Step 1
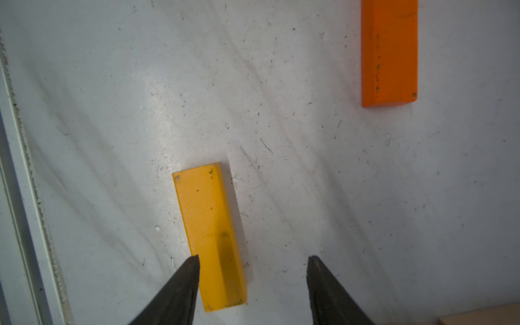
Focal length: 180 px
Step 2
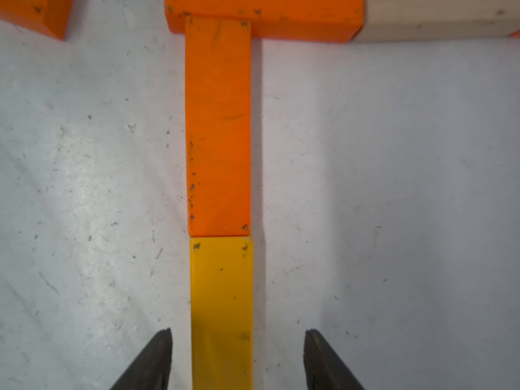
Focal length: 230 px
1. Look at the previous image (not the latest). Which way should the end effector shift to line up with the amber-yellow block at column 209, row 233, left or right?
left
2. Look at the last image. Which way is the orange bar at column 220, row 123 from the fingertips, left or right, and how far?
left: 9 millimetres
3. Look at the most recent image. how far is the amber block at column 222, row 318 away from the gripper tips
16 millimetres
